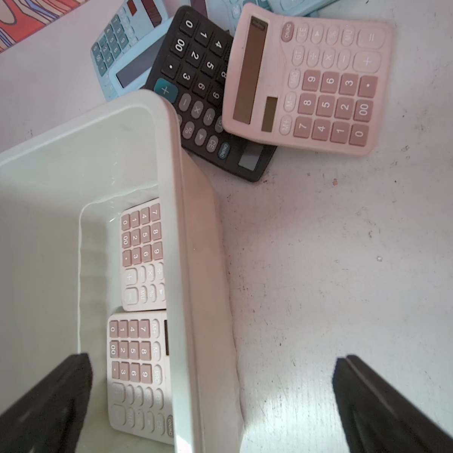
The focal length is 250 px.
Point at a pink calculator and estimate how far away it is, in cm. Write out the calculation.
Location: (308, 67)
Opposite edges: (228, 69), (384, 92)
Span in the image = √((384 - 228)² + (92 - 69)²) = 158 px
True span ≈ 14.9 cm
Depth = focal length × true span / span in the image = 250 × 14.9 / 158 = 23.6 cm
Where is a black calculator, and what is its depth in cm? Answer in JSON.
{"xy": [188, 74], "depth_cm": 25.9}
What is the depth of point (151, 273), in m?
0.29
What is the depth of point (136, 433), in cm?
26.5
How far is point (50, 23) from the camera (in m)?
0.53
